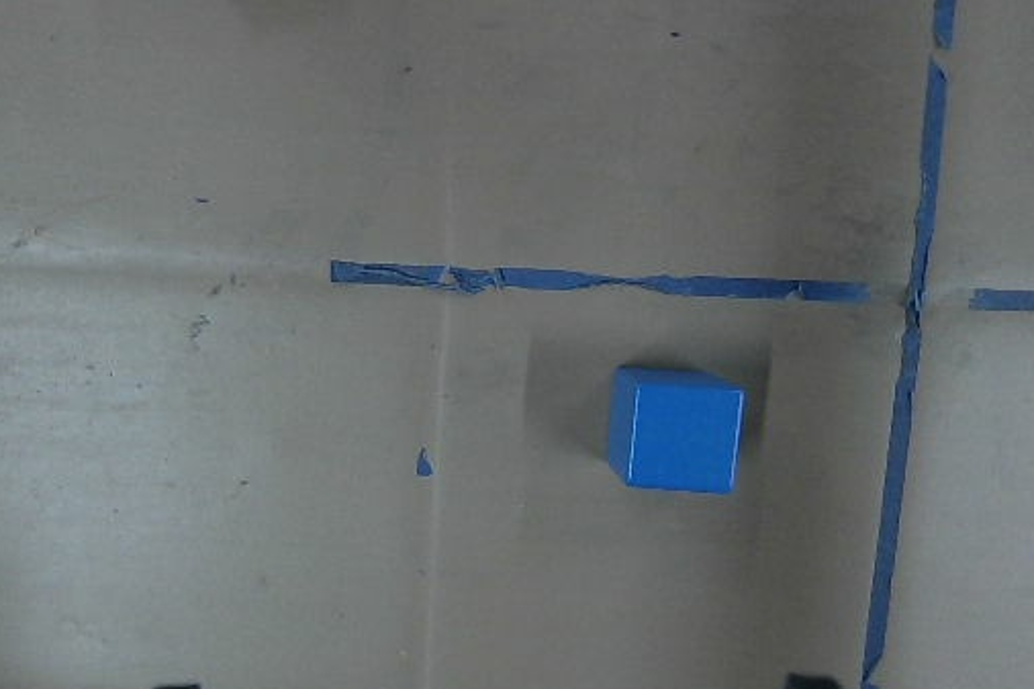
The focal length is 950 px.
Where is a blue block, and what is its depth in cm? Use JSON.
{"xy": [673, 426], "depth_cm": 42.8}
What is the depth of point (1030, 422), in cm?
47.9
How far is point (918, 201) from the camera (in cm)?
46.4
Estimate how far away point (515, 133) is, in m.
0.461
